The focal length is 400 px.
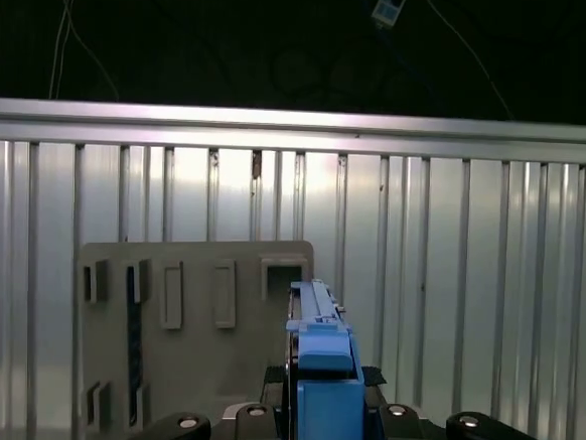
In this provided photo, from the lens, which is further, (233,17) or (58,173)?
(233,17)

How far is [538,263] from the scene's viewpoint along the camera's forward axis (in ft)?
1.279

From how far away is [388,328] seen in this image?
0.380 metres

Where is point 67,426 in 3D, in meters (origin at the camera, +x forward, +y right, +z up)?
(0.360, -0.208, -0.191)

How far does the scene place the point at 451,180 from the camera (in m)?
0.385

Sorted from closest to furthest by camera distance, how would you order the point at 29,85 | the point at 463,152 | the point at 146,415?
the point at 146,415 → the point at 463,152 → the point at 29,85

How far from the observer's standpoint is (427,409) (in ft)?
1.251

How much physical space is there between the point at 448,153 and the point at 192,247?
0.255 meters

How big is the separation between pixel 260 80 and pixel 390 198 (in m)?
0.953

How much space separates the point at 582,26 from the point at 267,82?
3.400ft

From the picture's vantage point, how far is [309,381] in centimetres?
12.4

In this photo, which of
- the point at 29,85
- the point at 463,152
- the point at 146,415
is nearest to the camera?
the point at 146,415

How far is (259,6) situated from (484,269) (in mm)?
1121

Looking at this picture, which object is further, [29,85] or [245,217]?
[29,85]

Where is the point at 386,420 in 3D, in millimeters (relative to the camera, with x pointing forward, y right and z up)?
(105, 25, -54)

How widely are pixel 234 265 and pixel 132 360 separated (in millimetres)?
121

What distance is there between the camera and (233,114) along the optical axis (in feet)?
1.214

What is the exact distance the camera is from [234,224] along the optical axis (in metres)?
0.371

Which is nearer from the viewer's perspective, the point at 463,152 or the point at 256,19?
the point at 463,152

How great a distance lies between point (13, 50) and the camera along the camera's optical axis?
117.3 centimetres

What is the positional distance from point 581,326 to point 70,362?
19.44 inches

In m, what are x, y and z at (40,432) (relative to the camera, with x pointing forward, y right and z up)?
(0.358, -0.232, -0.196)

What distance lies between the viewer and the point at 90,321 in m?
0.352
